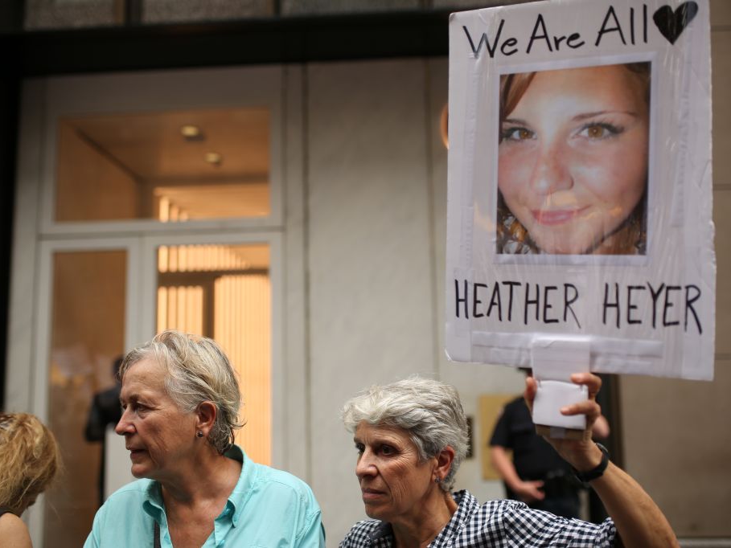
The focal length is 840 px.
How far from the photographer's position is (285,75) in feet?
23.3

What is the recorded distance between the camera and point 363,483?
2.62m

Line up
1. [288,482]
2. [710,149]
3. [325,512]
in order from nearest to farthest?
[710,149] < [288,482] < [325,512]

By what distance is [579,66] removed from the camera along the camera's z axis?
2193mm

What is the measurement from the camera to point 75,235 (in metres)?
7.14

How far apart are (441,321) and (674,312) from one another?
4646mm

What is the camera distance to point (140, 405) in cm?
265

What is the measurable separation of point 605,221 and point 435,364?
460 cm

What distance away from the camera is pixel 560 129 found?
7.20 ft

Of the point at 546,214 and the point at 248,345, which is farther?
the point at 248,345

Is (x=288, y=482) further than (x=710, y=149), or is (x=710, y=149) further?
(x=288, y=482)

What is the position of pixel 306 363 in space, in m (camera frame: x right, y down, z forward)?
(-0.47, 0.72, 6.70)

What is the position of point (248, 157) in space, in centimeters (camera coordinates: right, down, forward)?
(-99, -99, 711)

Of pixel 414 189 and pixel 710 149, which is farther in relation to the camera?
pixel 414 189

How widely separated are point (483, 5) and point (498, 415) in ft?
10.2

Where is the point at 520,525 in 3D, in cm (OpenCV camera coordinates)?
(45, 73, 243)

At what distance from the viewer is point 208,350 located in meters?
2.80

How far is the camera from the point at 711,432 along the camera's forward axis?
5.61 meters

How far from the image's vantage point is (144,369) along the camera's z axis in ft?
8.78

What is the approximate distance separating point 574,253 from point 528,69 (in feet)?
1.71

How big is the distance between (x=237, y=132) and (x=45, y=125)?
5.55ft

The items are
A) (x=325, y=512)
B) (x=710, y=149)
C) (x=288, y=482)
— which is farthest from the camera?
(x=325, y=512)

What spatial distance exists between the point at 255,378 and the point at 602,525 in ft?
15.8
